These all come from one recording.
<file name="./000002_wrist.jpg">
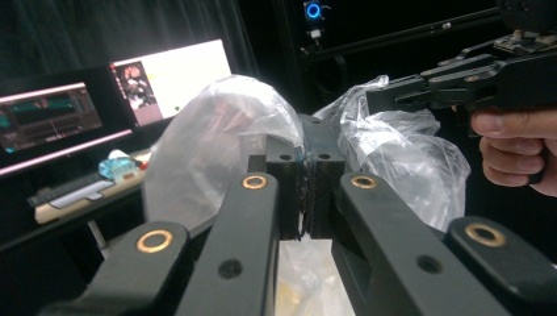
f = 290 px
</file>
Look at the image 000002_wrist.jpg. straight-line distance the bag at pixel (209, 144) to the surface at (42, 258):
1.70 metres
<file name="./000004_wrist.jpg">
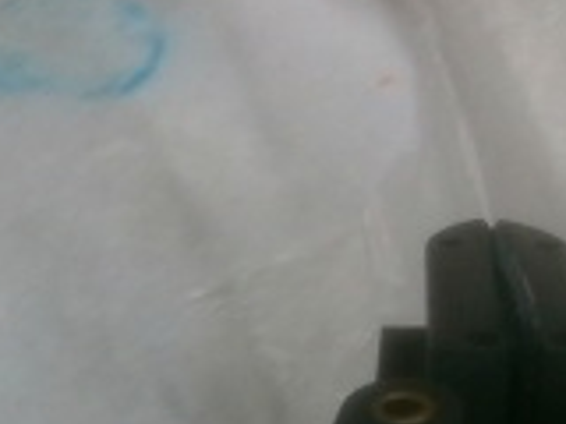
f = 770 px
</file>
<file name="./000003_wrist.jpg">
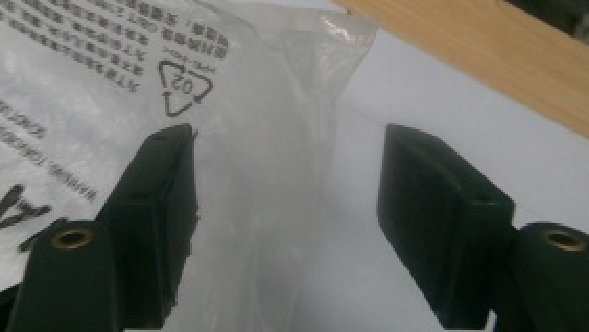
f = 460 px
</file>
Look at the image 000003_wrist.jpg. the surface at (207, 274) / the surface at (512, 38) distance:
0.21 metres
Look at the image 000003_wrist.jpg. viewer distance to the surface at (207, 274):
0.13 metres
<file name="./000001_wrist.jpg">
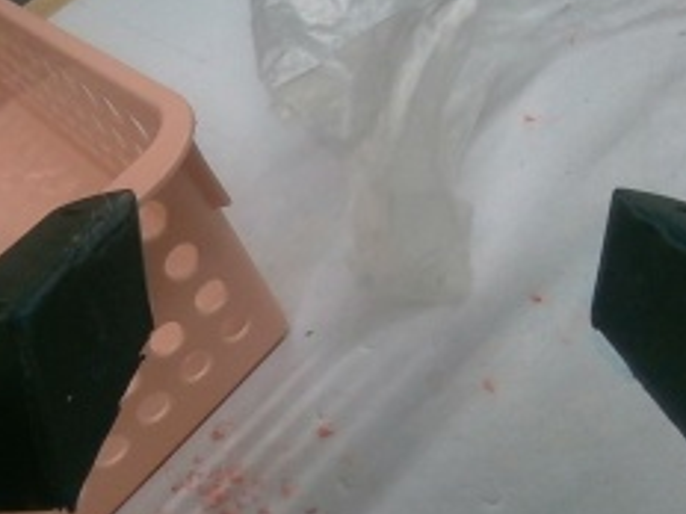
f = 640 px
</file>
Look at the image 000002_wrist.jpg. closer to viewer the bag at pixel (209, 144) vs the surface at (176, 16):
The bag at pixel (209, 144)
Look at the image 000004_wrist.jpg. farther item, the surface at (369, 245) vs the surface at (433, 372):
The surface at (369, 245)
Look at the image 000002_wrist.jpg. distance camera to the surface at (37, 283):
1.37 metres
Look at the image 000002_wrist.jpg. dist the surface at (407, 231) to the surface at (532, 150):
0.20 metres
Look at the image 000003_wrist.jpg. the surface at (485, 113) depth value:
0.20 metres
